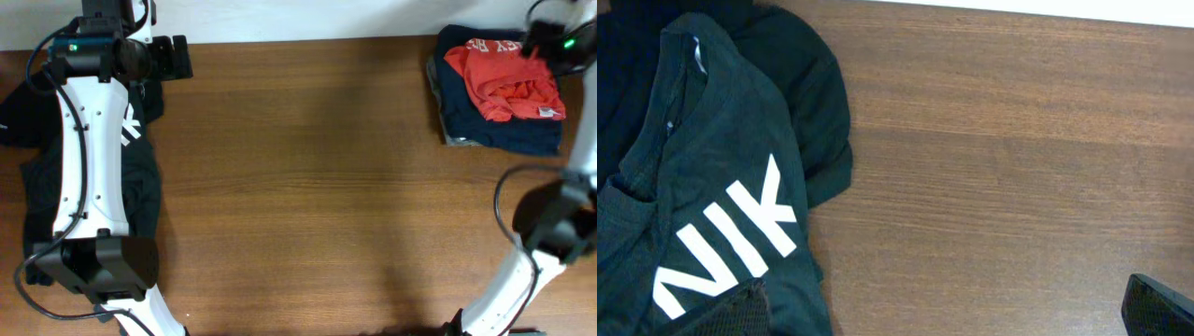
1. Looking down the gripper's axis, how far ahead of the tips is the black shirt at (713, 211) (centimetres)?
21.6 cm
2. Q: lateral offset of the black shirt at (713, 211) from the end effector's fingertips. I need it in centimetres.
left by 22.1 cm
